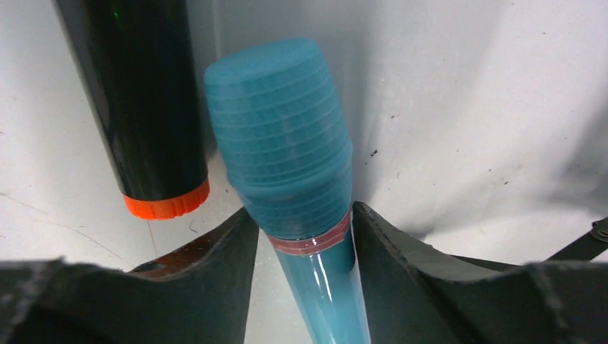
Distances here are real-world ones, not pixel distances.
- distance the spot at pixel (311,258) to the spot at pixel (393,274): 0.04 meters
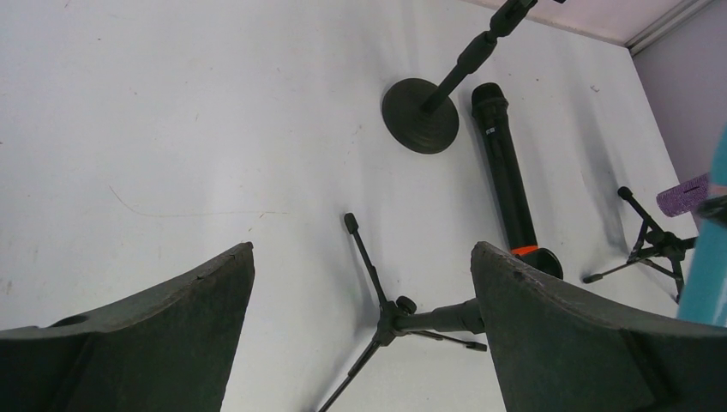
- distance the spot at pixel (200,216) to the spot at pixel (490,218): 0.35 meters
